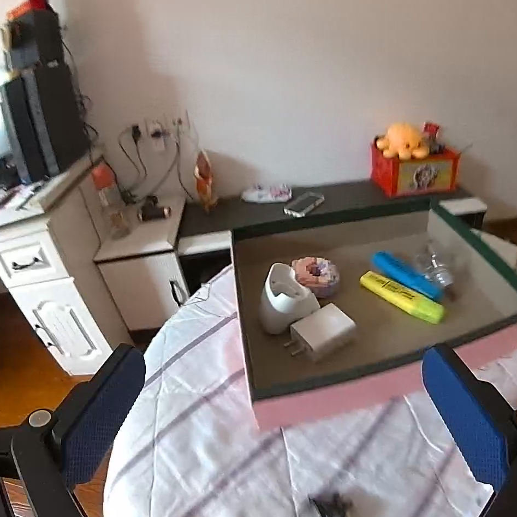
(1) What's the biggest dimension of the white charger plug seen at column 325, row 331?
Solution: About 57 mm.
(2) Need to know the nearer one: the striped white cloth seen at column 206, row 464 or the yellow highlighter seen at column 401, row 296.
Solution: The striped white cloth.
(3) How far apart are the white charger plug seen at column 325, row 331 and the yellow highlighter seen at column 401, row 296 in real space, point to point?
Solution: About 97 mm.
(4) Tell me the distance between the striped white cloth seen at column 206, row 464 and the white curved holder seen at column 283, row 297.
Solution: About 156 mm.
